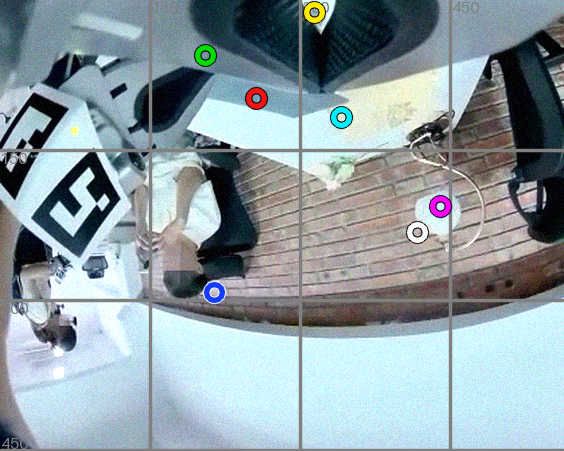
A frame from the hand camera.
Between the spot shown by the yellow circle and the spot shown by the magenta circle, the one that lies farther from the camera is the spot shown by the magenta circle.
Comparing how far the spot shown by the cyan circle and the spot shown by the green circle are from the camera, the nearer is the spot shown by the green circle.
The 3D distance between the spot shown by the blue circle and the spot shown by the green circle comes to 60.5 inches.
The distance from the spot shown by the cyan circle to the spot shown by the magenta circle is 14.6 inches.
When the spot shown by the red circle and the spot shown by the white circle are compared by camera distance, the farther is the spot shown by the white circle.
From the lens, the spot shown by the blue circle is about 56.3 inches away.
